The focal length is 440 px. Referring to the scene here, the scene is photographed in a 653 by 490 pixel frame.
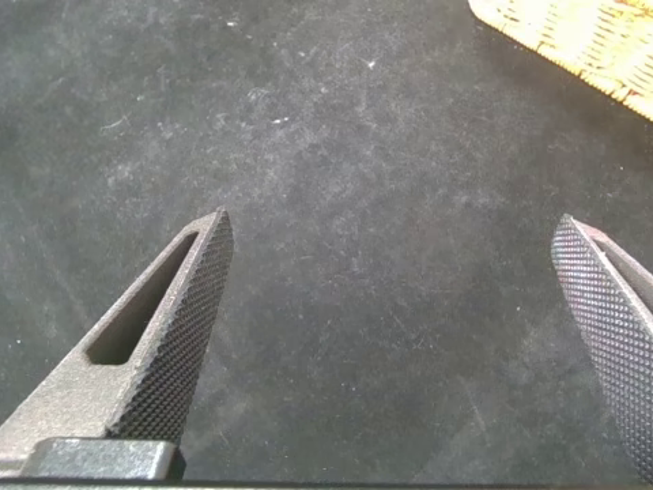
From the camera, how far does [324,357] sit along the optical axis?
0.782 ft

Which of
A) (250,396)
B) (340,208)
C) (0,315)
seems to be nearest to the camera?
(250,396)

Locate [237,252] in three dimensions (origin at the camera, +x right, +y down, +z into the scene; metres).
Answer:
(-0.053, 0.005, 0.271)

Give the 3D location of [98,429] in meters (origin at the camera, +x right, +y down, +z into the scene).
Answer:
(-0.037, 0.030, 0.075)

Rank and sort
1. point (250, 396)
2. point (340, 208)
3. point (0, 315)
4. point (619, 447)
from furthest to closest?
point (0, 315)
point (340, 208)
point (250, 396)
point (619, 447)

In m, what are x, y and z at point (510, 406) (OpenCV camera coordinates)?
(0.090, 0.079, 0.208)

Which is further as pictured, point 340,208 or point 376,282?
point 340,208

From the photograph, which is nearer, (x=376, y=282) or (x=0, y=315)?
(x=376, y=282)

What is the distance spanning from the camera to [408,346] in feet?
0.76

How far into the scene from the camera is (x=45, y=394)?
0.08 metres

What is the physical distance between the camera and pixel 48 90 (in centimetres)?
35.1

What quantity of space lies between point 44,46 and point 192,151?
17.9 cm

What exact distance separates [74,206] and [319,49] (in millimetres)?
199

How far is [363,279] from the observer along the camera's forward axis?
0.25 metres

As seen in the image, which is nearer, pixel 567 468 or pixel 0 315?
pixel 567 468

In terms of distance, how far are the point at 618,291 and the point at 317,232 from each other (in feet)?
0.60

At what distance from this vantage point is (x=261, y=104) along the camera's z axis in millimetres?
307

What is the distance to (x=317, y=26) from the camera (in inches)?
12.78

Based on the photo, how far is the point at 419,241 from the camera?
248mm

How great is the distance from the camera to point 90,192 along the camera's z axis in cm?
30.9

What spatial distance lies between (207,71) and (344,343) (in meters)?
0.22

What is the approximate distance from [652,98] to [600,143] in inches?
1.39

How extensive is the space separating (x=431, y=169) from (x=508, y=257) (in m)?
0.07
